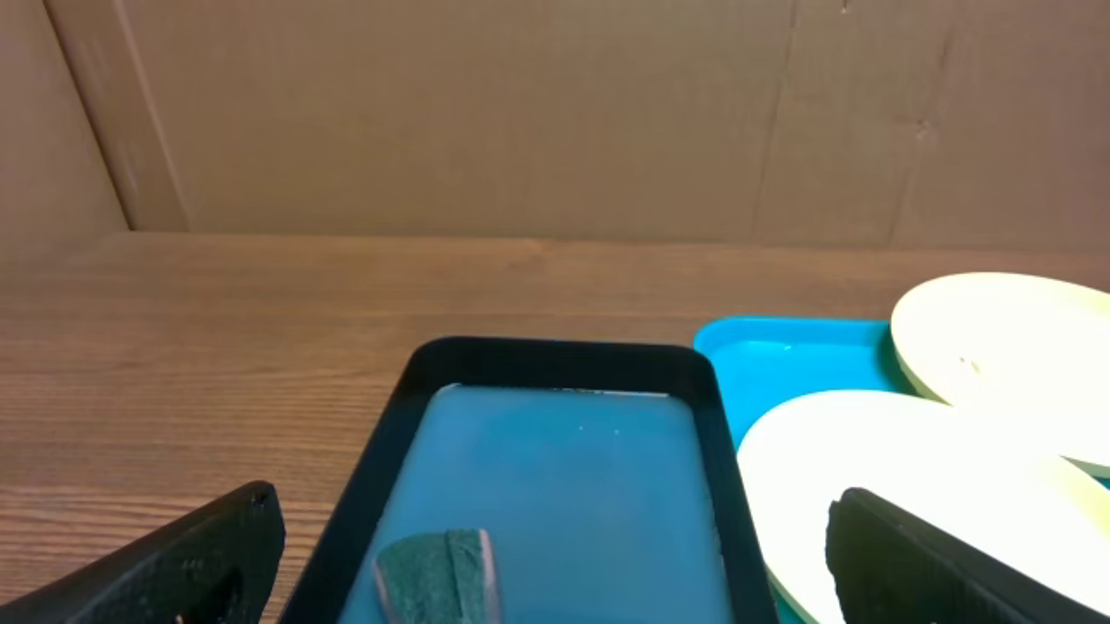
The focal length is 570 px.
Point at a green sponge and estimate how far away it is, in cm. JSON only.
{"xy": [434, 569], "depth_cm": 23.6}
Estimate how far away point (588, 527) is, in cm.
28.4
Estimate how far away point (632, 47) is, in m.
0.525
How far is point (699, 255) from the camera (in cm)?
57.4
